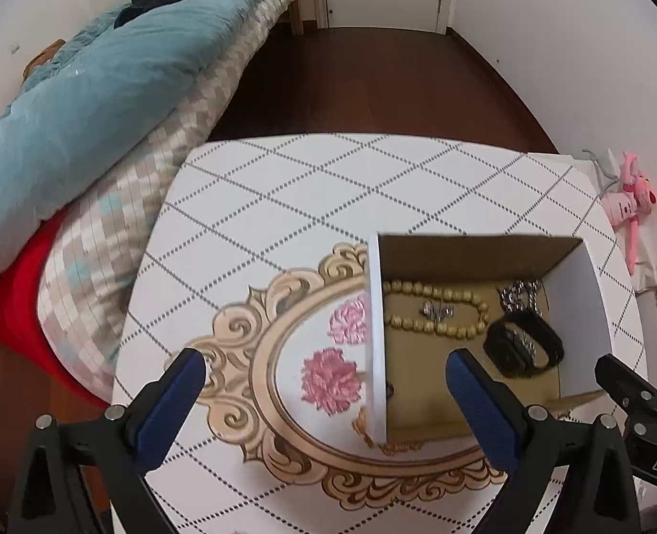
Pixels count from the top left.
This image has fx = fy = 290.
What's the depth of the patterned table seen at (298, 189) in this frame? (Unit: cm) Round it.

about 28 cm

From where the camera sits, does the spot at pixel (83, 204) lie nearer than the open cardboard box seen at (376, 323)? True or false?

false

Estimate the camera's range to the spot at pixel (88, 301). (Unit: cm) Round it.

about 23 cm

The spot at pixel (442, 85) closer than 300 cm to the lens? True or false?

true

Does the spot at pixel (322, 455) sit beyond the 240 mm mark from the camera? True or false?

false

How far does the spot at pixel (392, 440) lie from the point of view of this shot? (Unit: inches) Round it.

about 7 in

